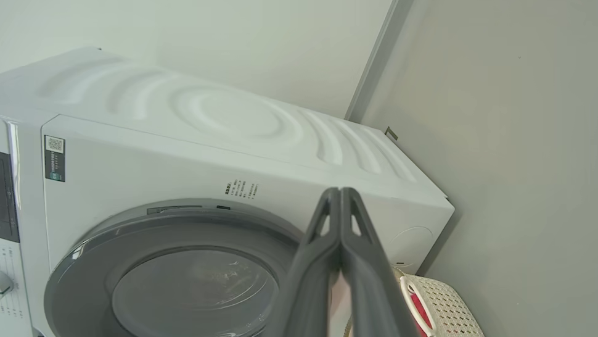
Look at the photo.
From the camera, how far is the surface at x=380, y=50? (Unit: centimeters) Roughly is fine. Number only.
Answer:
103
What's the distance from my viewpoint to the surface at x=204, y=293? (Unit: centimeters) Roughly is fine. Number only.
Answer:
59
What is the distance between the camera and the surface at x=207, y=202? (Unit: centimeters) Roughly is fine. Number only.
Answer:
48
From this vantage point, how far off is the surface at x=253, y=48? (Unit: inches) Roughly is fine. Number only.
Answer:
39
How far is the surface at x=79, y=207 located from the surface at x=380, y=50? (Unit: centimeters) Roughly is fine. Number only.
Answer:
94
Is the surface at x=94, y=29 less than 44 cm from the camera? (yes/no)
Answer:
no
